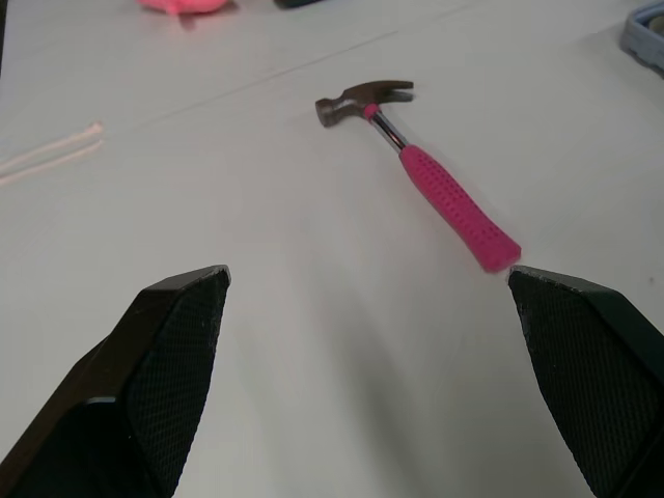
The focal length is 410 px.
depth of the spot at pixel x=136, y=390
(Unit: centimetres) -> 5.8 centimetres.
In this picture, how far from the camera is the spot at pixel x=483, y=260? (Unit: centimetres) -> 22.5 centimetres.
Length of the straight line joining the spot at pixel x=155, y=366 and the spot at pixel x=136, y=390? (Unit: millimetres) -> 5 millimetres.
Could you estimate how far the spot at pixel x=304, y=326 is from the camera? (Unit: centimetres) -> 22.0 centimetres.
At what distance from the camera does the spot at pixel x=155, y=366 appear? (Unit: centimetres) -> 6.3 centimetres.
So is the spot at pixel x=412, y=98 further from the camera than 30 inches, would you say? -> No.
